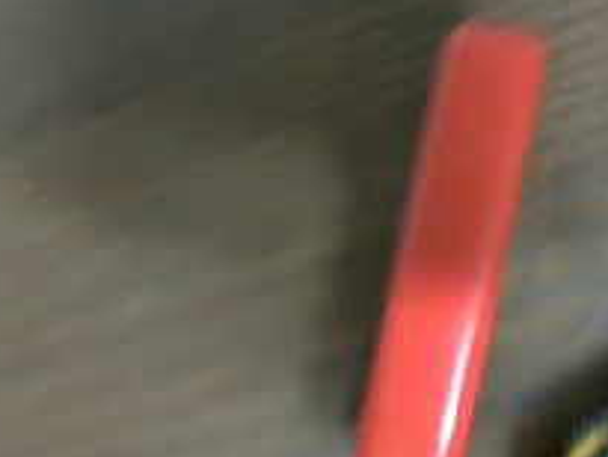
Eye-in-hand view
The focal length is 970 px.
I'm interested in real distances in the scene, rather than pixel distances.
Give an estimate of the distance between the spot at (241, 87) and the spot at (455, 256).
Just about 0.078 m.

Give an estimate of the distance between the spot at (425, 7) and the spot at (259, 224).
Just about 0.066 m.

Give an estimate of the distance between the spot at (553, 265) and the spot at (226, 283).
Just about 0.077 m.

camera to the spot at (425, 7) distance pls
I'd say 0.232 m.

